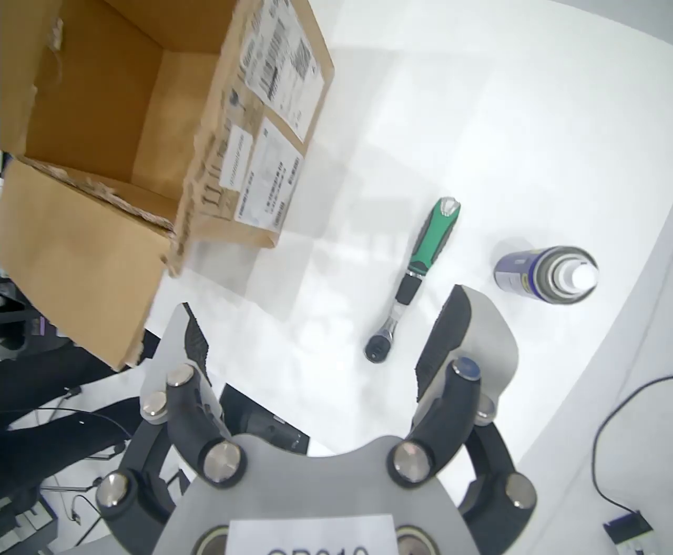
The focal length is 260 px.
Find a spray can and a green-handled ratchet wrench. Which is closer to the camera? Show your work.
Spray can: at (546, 276), depth ≈ 17.6 cm
Green-handled ratchet wrench: at (421, 273), depth ≈ 27.6 cm
Comparison: 17.6 < 27.6
Closer to the camera: spray can
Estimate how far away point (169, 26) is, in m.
0.298
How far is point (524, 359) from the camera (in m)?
0.267
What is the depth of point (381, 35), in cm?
28.1
